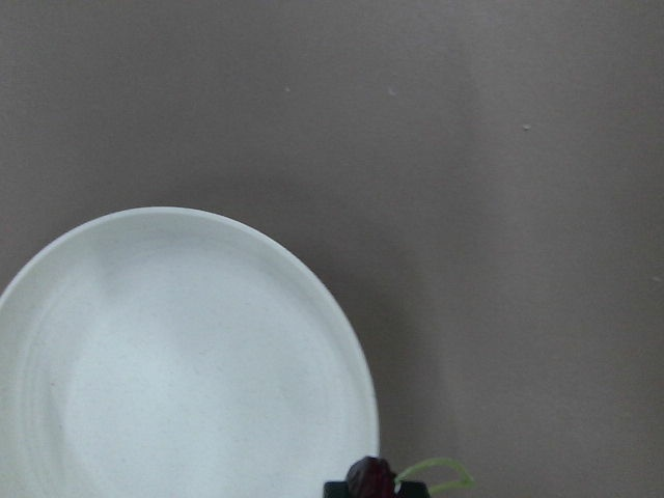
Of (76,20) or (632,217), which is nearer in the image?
(632,217)

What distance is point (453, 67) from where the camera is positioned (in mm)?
238

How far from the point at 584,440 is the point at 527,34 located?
0.649 feet

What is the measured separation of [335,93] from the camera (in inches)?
9.61

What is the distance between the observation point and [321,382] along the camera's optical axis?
233 millimetres

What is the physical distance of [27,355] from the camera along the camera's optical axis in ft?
0.800

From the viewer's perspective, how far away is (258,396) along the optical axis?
24.1 cm

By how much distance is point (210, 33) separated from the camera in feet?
0.829

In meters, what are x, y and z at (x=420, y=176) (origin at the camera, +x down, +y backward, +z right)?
(-0.035, -0.238, 0.043)

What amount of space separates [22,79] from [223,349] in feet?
0.614

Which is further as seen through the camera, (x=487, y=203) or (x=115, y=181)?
(x=115, y=181)

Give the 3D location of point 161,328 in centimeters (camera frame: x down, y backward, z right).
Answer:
(4.2, -24.9, -8.9)

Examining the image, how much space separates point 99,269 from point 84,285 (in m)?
0.012

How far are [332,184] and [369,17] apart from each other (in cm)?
8.7

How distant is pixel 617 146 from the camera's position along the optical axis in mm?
229

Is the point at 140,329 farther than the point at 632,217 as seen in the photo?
Yes

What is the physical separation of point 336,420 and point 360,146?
13.5cm

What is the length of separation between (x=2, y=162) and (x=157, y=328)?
0.129 m

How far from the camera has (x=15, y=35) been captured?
0.266 metres

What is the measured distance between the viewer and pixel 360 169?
0.242 meters

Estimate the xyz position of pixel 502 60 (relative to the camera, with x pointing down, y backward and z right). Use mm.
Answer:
(-92, -235, 83)
